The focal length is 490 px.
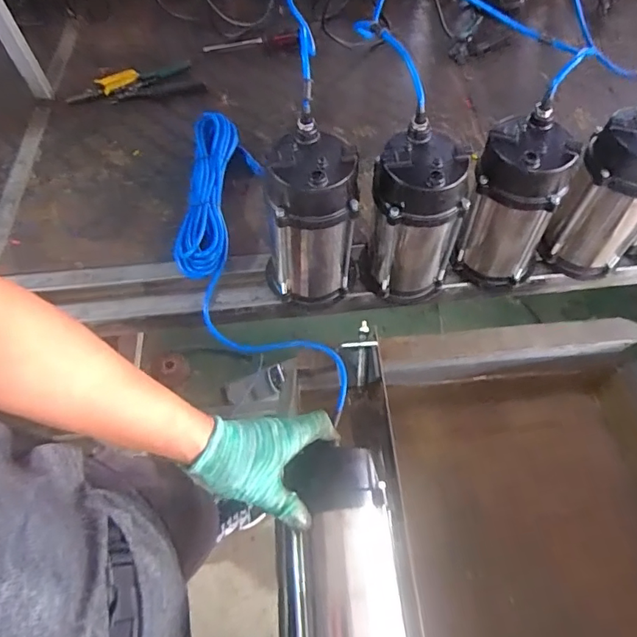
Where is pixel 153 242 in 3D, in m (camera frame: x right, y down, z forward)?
(-0.274, -0.135, 0.830)

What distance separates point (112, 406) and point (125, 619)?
0.162 meters

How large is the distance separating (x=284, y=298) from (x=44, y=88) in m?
0.687

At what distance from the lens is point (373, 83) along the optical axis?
1013 mm

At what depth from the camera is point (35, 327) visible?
40.1 centimetres

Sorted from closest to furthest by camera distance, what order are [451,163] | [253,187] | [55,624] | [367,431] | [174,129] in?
[55,624]
[451,163]
[367,431]
[253,187]
[174,129]

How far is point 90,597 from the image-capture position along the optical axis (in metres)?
0.362

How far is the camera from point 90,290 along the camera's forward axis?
792 millimetres

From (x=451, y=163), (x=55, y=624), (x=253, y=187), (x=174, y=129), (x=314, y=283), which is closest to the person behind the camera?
(x=55, y=624)

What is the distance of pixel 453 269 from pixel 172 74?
2.594 ft

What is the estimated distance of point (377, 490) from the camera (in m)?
0.534

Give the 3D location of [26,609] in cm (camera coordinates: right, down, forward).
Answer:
(-16.5, 16.2, 31.1)

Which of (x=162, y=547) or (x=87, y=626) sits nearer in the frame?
(x=87, y=626)

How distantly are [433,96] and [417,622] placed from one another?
102.1cm

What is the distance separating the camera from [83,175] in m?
0.912

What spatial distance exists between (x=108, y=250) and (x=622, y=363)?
861 mm

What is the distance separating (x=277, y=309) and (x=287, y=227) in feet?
0.661

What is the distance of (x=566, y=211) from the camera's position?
723 millimetres

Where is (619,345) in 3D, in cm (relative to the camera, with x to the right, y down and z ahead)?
(46.9, 3.6, 73.1)

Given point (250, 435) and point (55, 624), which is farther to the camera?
point (250, 435)

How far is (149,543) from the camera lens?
18.77 inches

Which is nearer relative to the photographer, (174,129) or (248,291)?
(248,291)

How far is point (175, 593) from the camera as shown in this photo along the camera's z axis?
49.3 centimetres
